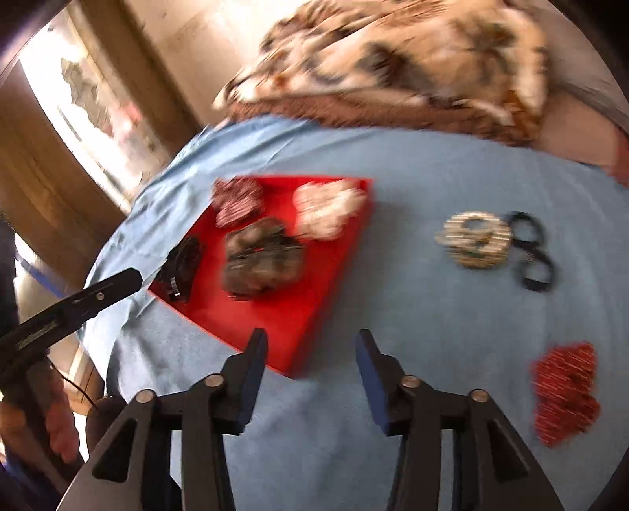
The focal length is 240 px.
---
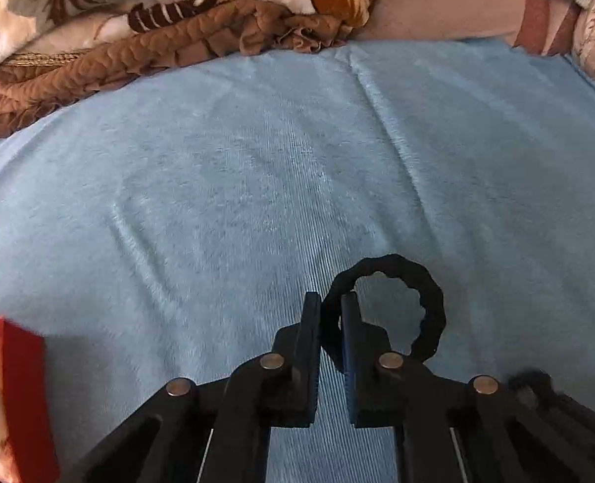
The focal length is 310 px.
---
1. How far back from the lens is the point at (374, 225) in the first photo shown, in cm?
27.6 centimeters.
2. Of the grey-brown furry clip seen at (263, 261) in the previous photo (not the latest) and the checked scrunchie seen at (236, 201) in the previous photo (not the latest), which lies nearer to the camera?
The grey-brown furry clip.
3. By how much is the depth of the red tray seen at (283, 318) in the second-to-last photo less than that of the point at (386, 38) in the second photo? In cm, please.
4.6 centimeters.
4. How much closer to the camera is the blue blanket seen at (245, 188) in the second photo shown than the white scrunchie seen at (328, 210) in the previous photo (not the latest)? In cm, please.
7.9 centimeters.
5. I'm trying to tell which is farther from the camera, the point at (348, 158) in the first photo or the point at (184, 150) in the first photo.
The point at (184, 150) in the first photo.
